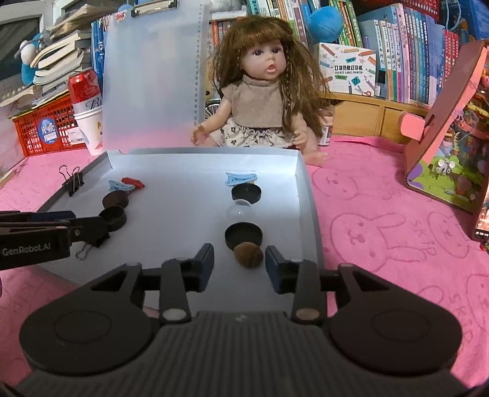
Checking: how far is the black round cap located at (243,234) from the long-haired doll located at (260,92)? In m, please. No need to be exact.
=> Looks like 0.23 m.
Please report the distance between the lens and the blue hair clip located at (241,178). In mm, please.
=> Close to 274 mm.
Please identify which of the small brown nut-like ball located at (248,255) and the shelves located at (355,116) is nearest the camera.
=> The small brown nut-like ball is nearer the lens.
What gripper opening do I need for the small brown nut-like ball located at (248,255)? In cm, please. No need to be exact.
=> 2 cm
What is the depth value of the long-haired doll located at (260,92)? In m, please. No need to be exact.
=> Looks like 0.32 m.
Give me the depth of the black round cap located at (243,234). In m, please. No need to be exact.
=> Roughly 0.20 m.
